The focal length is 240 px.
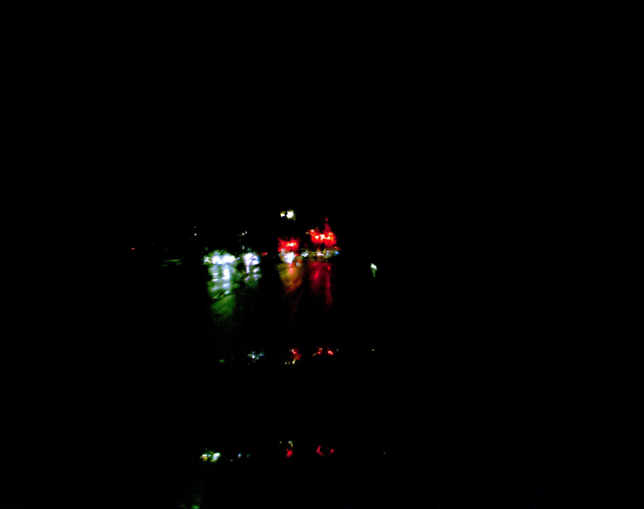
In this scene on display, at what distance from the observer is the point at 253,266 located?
28.7 meters

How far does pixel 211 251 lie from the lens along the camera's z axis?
169ft

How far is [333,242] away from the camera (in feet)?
228

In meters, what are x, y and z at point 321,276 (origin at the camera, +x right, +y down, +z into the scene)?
(-0.35, 1.60, 16.41)

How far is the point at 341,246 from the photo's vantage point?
6925 centimetres

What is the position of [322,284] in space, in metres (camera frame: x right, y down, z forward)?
(-0.19, 1.61, 12.60)

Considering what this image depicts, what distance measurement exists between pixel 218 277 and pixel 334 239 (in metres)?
54.2

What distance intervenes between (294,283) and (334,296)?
15.0ft

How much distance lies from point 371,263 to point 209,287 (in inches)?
341

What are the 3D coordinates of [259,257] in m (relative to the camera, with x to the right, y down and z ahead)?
(-8.04, 0.50, 28.87)

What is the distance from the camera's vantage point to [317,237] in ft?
226

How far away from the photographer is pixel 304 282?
43.3ft

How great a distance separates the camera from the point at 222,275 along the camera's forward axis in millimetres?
16930

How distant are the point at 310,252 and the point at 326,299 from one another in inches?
2783

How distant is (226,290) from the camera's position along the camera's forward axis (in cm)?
1020

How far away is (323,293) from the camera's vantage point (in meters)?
9.34
